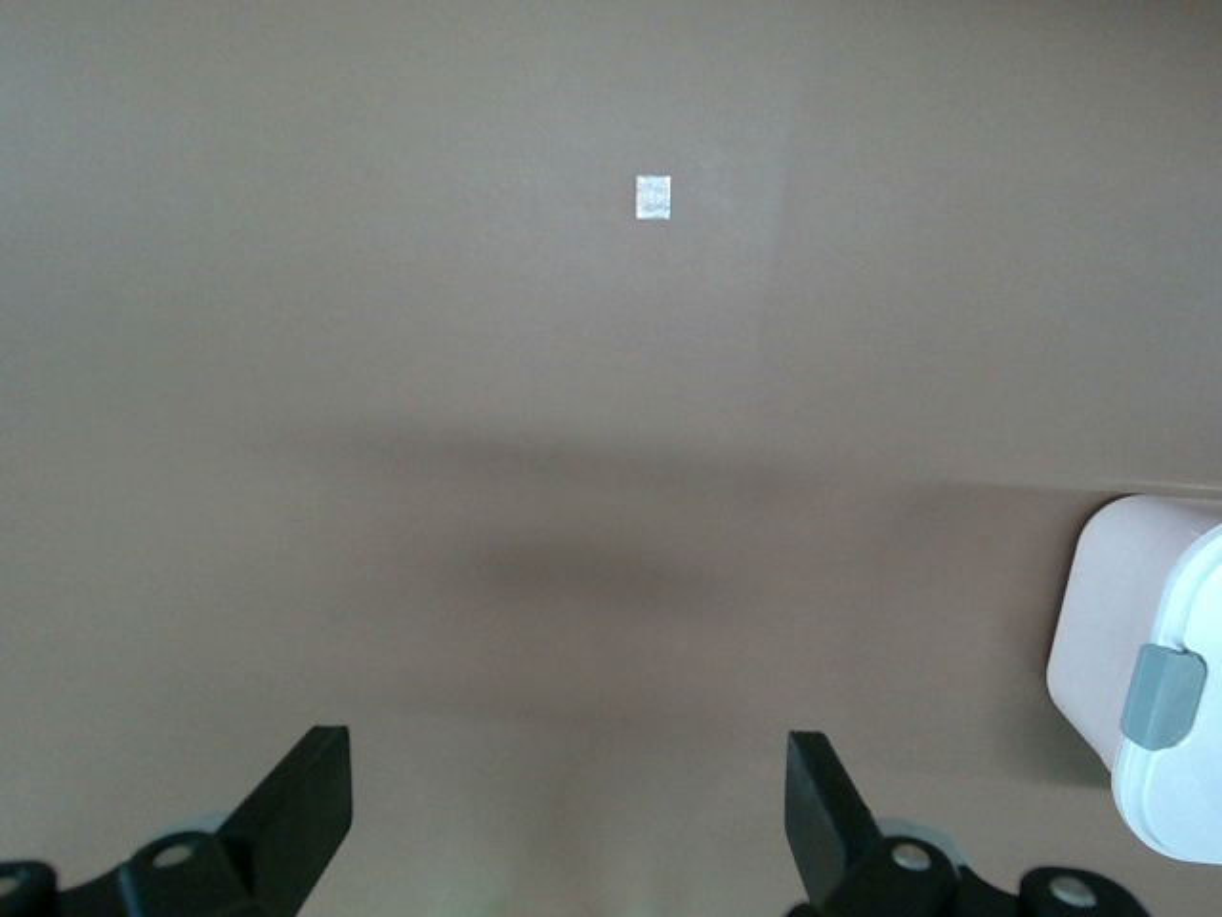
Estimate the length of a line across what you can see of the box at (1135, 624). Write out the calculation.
True span ~ 22.8 cm
Endpoints: (1135, 497), (1135, 831)
Span in pixels = 831 - 497 = 334 px
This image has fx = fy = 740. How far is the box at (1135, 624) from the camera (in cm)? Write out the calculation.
Depth = focal length * true span / span in pixels = 740 * 22.8 / 334 = 50.5 cm
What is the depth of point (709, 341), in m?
0.548
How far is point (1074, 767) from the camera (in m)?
0.634
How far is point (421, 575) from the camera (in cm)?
59.3
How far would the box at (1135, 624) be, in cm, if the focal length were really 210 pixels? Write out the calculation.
Depth = focal length * true span / span in pixels = 210 * 22.8 / 334 = 14.3 cm
